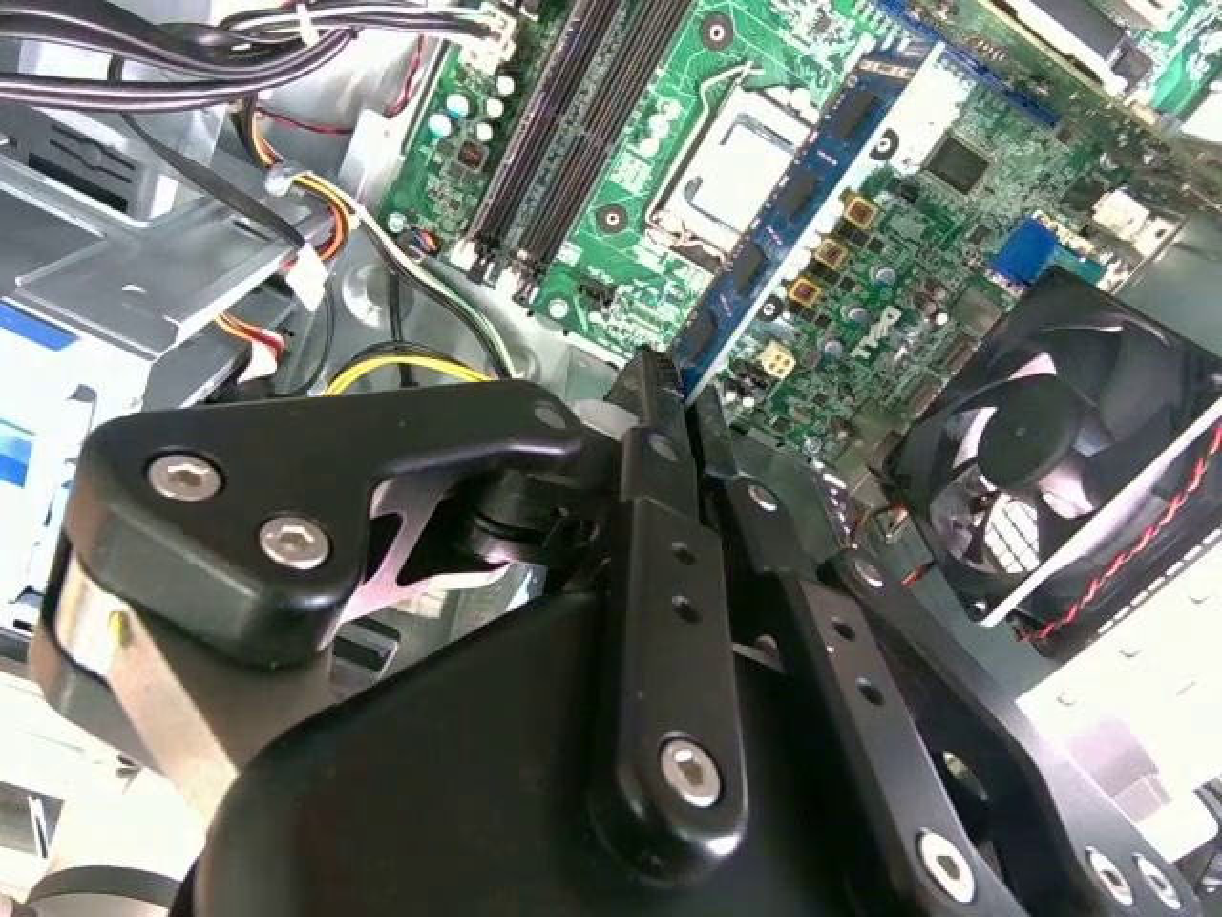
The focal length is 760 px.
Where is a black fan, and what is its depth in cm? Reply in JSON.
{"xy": [1075, 390], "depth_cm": 22.7}
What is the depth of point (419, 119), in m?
0.288
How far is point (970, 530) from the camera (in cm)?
24.4
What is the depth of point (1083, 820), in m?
0.086
